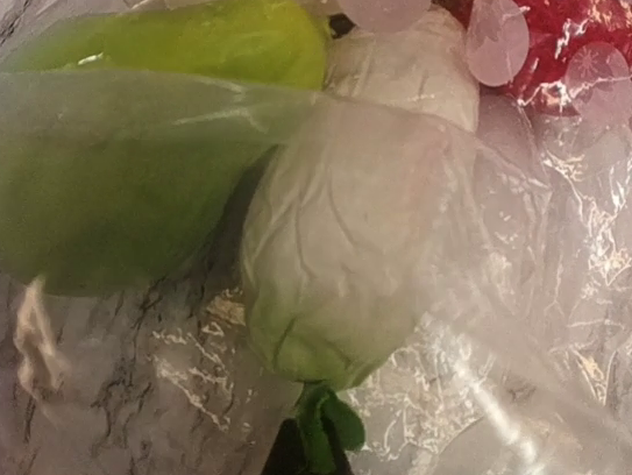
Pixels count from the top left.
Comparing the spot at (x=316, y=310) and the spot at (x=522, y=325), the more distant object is the spot at (x=522, y=325).
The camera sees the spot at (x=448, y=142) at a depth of 8.0 centimetres.
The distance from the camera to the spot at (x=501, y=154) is 13.5 centimetres.
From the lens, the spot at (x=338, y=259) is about 7.5 centimetres away.
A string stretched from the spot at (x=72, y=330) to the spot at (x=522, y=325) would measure 15.3 centimetres.
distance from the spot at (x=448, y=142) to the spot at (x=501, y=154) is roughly 7.0 centimetres
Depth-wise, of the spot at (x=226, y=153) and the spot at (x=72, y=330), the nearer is the spot at (x=226, y=153).
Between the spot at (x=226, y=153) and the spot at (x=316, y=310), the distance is 3.6 centimetres.
